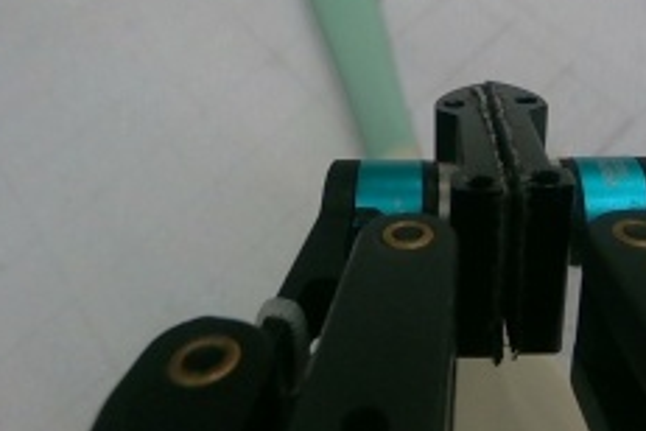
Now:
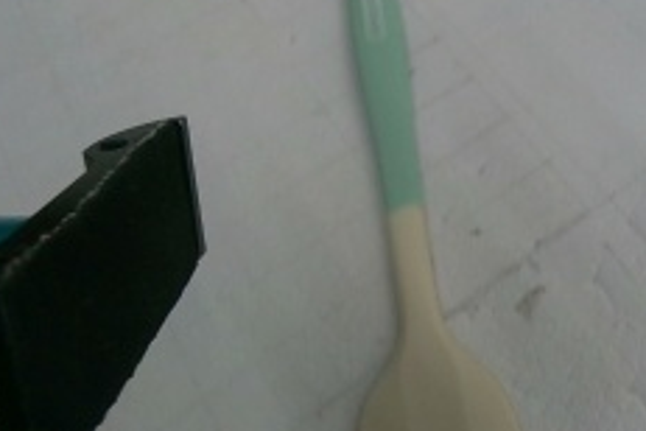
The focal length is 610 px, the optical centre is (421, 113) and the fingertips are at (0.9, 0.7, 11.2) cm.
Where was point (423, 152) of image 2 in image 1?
[408, 86]
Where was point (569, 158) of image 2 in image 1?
[593, 60]
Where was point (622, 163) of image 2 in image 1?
out of view
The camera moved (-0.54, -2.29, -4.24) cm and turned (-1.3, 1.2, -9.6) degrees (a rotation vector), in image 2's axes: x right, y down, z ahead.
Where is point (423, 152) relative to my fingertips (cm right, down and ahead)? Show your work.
In image 1: (408, 86)
Lens distortion: small
Without the rotation = (408, 86) rotated by (1.3, -1.2, 9.6) degrees = (401, 69)
Parallax in y = 69 − 152 = -83 px
Pixels from centre = 69 − 113 = -44 px
Depth = (focal length × move down − pixels from centre × move ahead) ÷ parallax = (610 × (-2.29) − (-44) × (-4.24)) ÷ (-83) = (-1396.9 − 186.56) ÷ (-83) = -1583.46 ÷ (-83) = 19.1 cm
Right of the camera = (x − centre x) × depth ÷ focal length = (423 − 421) × 19.1 ÷ 610 = 0.1 cm
Down from the camera = (y − centre y) × depth ÷ focal length = (152 − 113) × 19.1 ÷ 610 = 1.2 cm
Offset = (right, down, depth) − fingertips = (0.1, 1.2, 19.1) − (0.9, 0.7, 11.2) = (-0.8, 0.5, 7.9) cm
Between the fingers? no
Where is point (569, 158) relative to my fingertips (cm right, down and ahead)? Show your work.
In image 1: (593, 60)
Lens distortion: small
Without the rotation = (593, 60) rotated by (1.3, -1.2, 9.6) degrees = (587, 75)
Parallax in y = 75 − 158 = -83 px
Pixels from centre = 75 − 113 = -38 px
Depth = (focal length × move down − pixels from centre × move ahead) ÷ parallax = (610 × (-2.29) − (-38) × (-4.24)) ÷ (-83) = (-1396.9 − 161.12) ÷ (-83) = -1558.02 ÷ (-83) = 18.8 cm
Right of the camera = (x − centre x) × depth ÷ focal length = (569 − 421) × 18.8 ÷ 610 = 4.6 cm
Down from the camera = (y − centre y) × depth ÷ focal length = (158 − 113) × 18.8 ÷ 610 = 1.4 cm
Offset = (right, down, depth) − fingertips = (4.6, 1.4, 18.8) − (0.9, 0.7, 11.2) = (3.7, 0.7, 7.6) cm
Between the fingers? no
